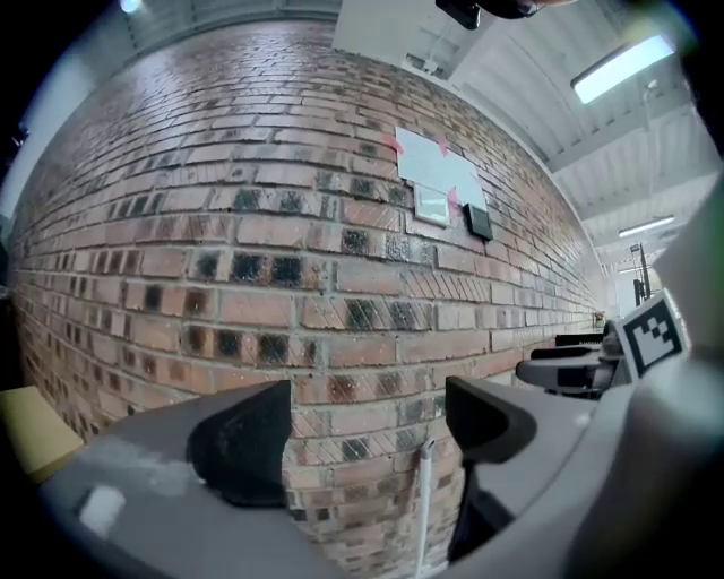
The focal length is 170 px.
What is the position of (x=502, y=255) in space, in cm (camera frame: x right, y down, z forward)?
(39.0, -11.5, 40.9)

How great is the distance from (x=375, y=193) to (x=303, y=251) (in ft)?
0.598

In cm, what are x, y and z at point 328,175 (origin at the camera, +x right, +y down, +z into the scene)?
(-7.3, -22.9, 28.7)

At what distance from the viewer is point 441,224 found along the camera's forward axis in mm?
342

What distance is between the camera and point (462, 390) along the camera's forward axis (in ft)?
0.222

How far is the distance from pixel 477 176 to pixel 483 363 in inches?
22.01

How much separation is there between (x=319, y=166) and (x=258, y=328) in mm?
314

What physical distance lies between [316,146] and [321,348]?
399 millimetres

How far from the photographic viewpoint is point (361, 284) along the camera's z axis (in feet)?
0.915

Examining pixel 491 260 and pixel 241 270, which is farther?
pixel 491 260

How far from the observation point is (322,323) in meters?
0.254

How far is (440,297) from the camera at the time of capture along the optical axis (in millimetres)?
322

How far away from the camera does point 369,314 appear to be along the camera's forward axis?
27.6cm

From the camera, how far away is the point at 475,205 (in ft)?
1.311

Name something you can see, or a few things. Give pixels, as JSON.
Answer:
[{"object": "broom", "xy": [422, 508]}]

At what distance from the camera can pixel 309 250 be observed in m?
0.261

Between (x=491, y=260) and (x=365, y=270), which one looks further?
(x=491, y=260)

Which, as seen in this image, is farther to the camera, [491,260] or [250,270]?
[491,260]
